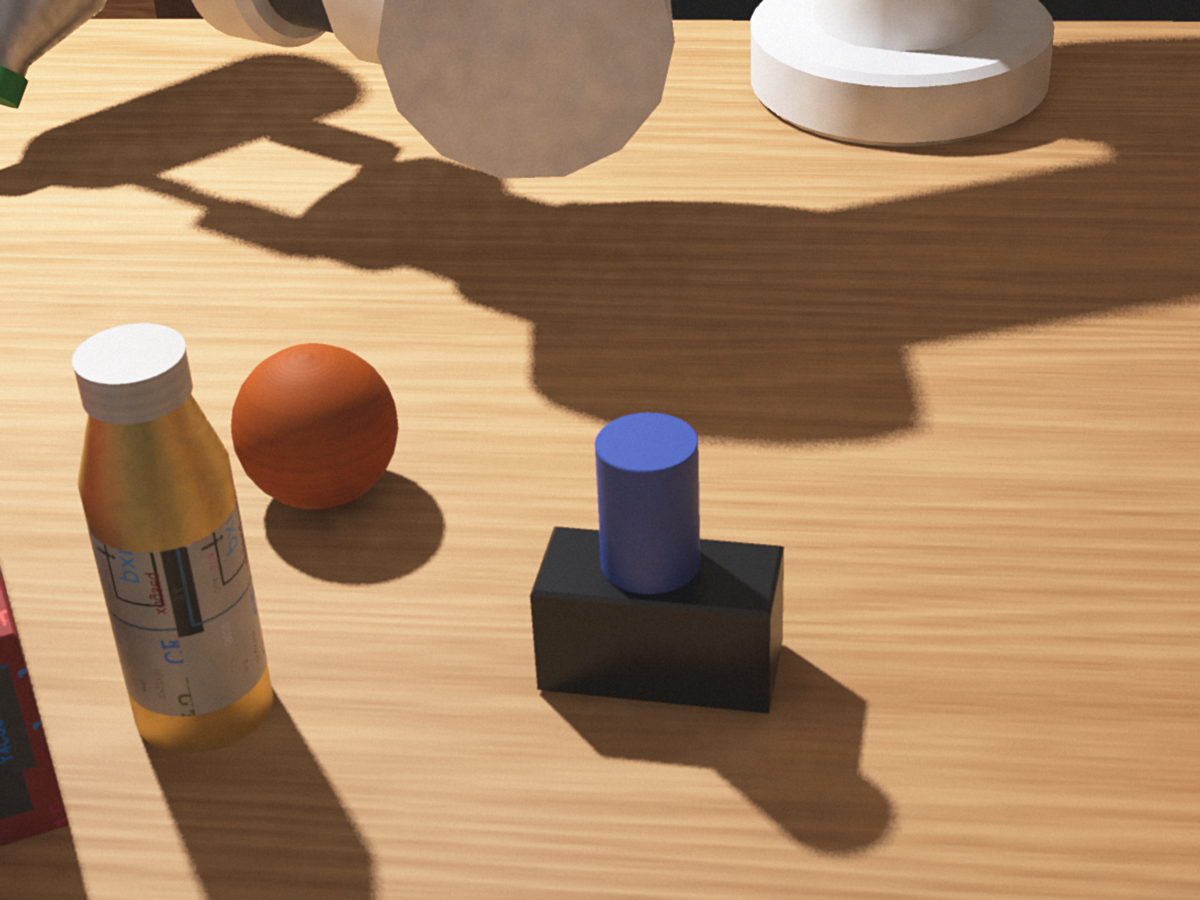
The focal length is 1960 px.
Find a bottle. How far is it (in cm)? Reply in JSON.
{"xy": [169, 544], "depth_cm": 53.9}
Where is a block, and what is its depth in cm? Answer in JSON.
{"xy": [660, 633], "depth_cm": 57.4}
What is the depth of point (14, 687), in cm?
52.7
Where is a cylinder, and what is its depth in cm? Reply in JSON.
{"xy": [648, 502], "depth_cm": 55.2}
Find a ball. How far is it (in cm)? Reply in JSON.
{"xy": [314, 426], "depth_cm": 64.3}
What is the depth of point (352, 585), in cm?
64.4
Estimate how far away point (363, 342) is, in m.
0.77
